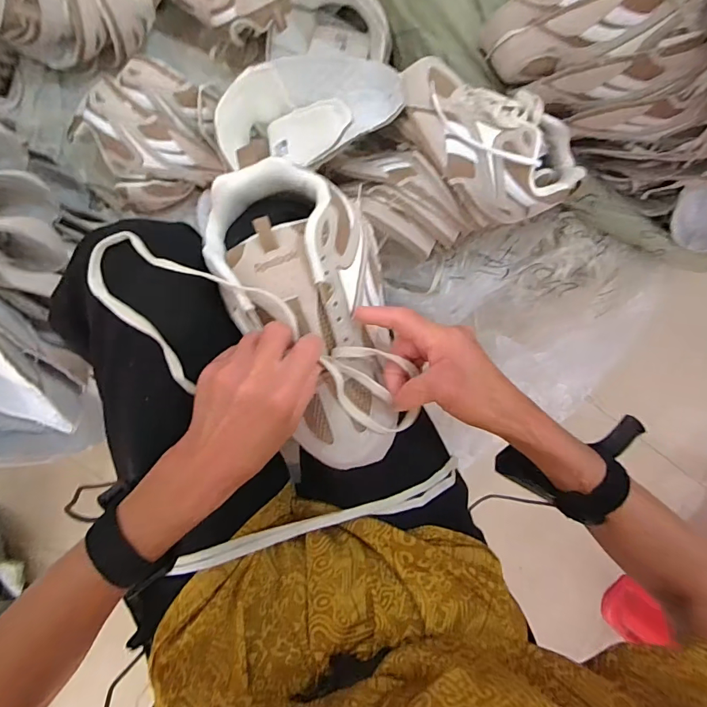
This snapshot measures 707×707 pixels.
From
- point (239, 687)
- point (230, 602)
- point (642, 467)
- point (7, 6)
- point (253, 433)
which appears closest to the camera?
point (253, 433)

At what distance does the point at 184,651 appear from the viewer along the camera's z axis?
361 mm

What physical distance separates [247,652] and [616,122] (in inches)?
26.42

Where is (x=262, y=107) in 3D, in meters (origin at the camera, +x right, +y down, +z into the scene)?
(-0.125, -0.338, 0.595)

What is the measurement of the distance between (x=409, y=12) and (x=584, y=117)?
0.932 ft

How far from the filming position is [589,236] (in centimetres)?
64.3

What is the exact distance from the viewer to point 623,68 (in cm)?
47.7

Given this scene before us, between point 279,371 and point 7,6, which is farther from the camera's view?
point 7,6

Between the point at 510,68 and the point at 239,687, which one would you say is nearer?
the point at 239,687

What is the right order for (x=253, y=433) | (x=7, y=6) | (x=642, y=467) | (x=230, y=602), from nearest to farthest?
1. (x=253, y=433)
2. (x=230, y=602)
3. (x=7, y=6)
4. (x=642, y=467)

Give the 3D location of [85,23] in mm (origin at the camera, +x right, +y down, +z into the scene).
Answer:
(-351, -433, 568)

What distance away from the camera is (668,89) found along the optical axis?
47.1 centimetres

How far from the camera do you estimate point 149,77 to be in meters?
0.564

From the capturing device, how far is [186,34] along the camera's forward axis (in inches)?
26.31

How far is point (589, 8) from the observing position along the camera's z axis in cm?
47.4

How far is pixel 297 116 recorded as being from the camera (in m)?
0.600

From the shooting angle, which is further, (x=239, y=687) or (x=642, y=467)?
(x=642, y=467)

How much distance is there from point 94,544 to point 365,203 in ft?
1.523

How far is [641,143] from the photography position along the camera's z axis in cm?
55.4

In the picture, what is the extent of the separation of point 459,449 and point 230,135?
0.555 meters

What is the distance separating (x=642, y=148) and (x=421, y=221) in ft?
0.961

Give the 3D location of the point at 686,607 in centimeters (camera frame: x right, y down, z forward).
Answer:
(22.8, 17.4, 29.7)

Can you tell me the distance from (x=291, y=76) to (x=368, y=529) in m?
0.558
